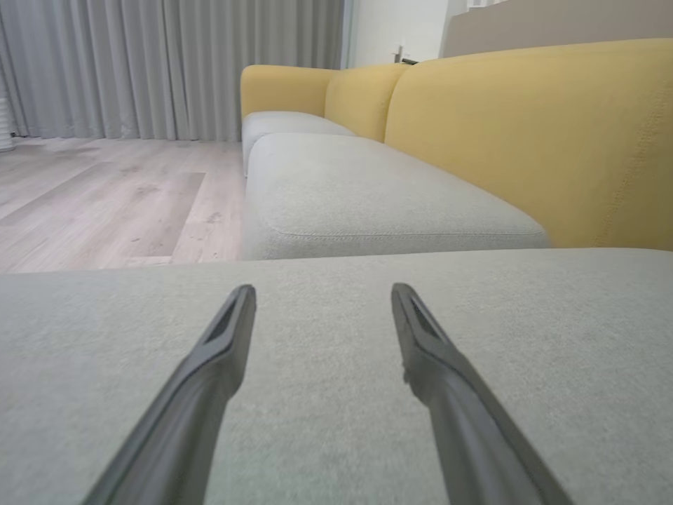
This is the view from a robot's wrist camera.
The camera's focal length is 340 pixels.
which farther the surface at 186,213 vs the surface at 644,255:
the surface at 186,213
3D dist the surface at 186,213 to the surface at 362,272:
54.4 inches
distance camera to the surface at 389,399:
7.3 inches
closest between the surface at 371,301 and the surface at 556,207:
the surface at 371,301
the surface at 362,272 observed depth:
13.1 inches
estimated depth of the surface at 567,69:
28.2 inches
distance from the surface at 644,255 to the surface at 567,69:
17.6 inches
